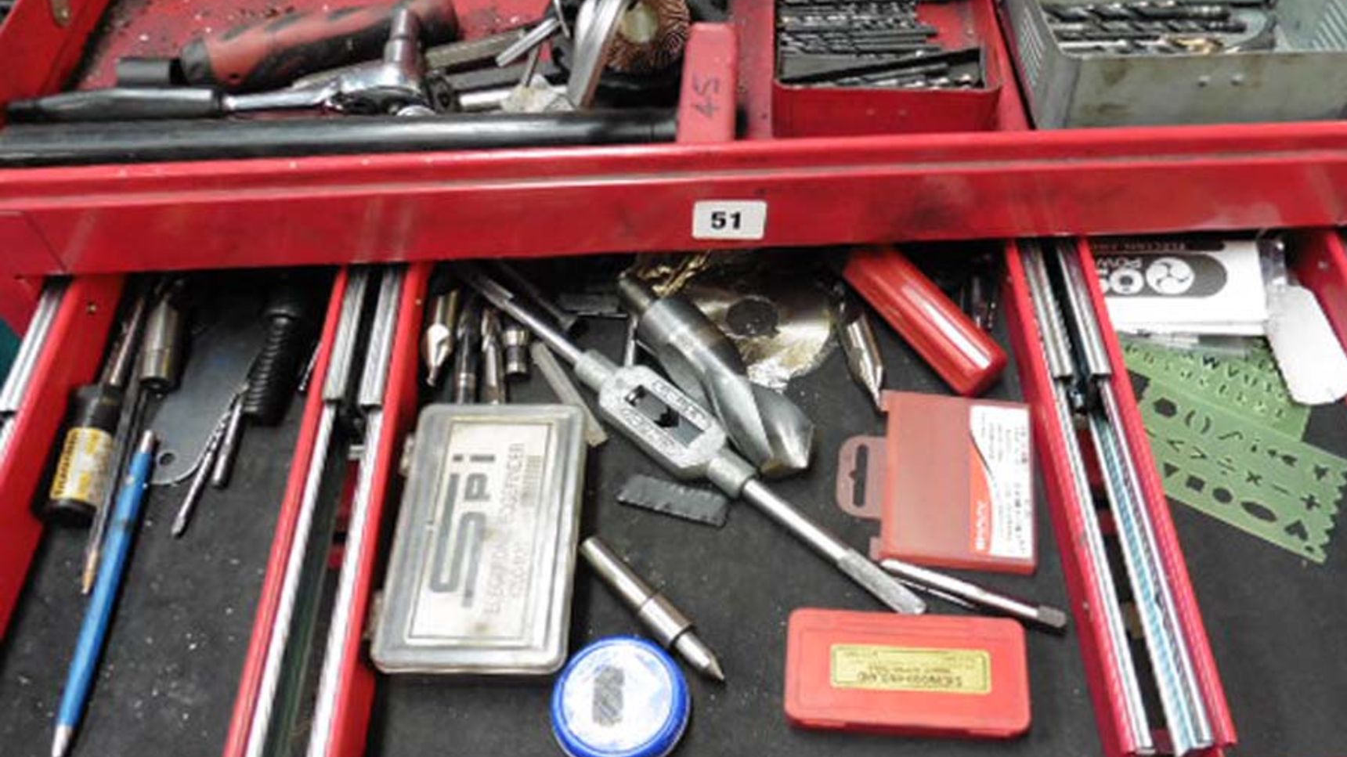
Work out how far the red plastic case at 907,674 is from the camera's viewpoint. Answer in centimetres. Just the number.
55.8
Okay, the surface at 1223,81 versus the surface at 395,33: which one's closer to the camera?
surface at 1223,81
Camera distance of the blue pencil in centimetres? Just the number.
58.2
